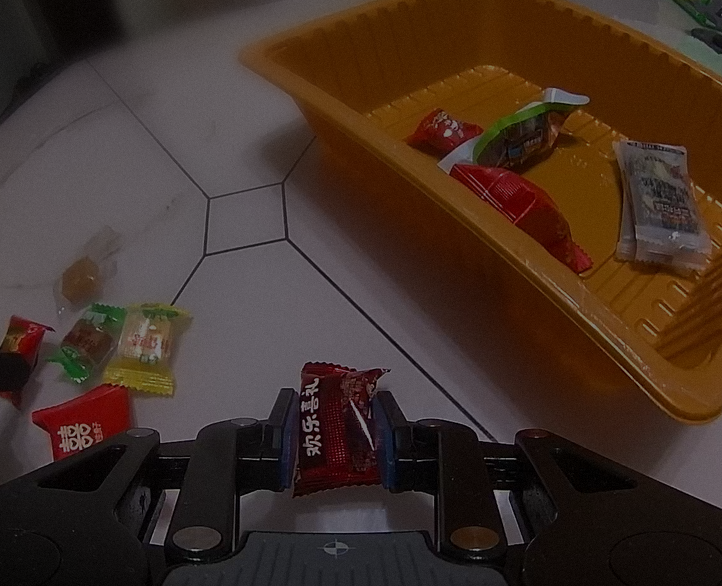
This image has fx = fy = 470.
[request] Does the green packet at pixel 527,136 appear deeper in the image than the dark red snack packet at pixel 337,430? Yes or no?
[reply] yes
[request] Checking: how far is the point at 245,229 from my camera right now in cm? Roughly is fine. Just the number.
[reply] 25
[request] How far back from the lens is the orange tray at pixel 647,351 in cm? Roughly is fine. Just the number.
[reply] 11
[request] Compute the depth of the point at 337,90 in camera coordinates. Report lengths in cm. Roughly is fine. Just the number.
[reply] 27
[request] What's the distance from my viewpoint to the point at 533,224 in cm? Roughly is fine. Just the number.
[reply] 18
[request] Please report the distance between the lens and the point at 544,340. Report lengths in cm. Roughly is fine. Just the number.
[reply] 19
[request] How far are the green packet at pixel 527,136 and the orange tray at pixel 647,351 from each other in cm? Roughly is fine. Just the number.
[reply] 16
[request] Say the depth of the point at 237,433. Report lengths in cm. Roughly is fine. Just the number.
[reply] 9
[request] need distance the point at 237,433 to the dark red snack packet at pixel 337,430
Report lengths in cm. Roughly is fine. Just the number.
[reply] 5
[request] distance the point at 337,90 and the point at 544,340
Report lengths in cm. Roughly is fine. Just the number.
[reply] 19
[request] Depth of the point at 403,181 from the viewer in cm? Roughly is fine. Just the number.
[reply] 20
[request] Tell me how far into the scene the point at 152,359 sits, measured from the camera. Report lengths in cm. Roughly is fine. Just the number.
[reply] 19
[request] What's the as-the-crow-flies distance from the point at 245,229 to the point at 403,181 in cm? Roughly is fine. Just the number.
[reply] 10
